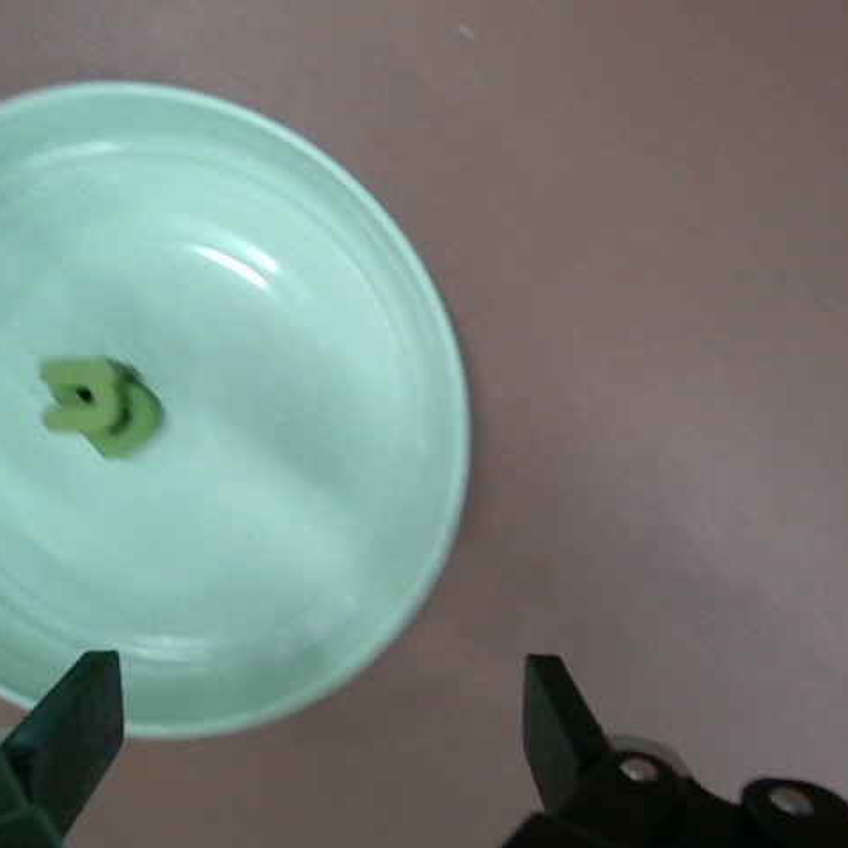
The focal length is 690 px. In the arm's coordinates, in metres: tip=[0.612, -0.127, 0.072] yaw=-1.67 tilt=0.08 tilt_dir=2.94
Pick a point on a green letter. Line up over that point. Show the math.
Green letter: at (96, 403)
Spot straight below the gripper: (336, 586)
Offset right in the picture ≈ -0.072 m
Offset up in the picture ≈ 0.065 m
Picture right, in the arm's axes = (cos(yaw), sin(yaw)) = (cos(-1.67), sin(-1.67)) = (-0.099, -0.995)
Picture up, in the arm's axes = (-sin(yaw), cos(yaw)) = (0.995, -0.099)
Move = offset right × picture right + offset up × picture up = -0.072 × (-0.099, -0.995) + 0.065 × (0.995, -0.099) = (0.072, 0.065) m
Goal = tip + move = (0.612, -0.127) + (0.072, 0.065) = (0.684, -0.062) m
Length of the move = √(0.072² + 0.065²) = 0.097 m
Lined up already (within 0.02 m)? 0.097 ≥ 0.02, so no
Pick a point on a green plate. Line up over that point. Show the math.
Green plate: at (378, 282)
Spot straight below the gripper: (336, 586)
Offset right in the picture ≈ 0.015 m
Offset up in the picture ≈ 0.099 m
Picture right, in the arm's axes = (cos(yaw), sin(yaw)) = (cos(-1.67), sin(-1.67)) = (-0.099, -0.995)
Picture up, in the arm's axes = (-sin(yaw), cos(yaw)) = (0.995, -0.099)
Move = offset right × picture right + offset up × picture up = 0.015 × (-0.099, -0.995) + 0.099 × (0.995, -0.099) = (0.097, -0.025) m
Goal = tip + move = (0.612, -0.127) + (0.097, -0.025) = (0.709, -0.152) m
Length of the move = √(0.097² + (-0.025)²) = 0.100 m
Lined up already (within 0.02 m)? 0.100 ≥ 0.02, so no
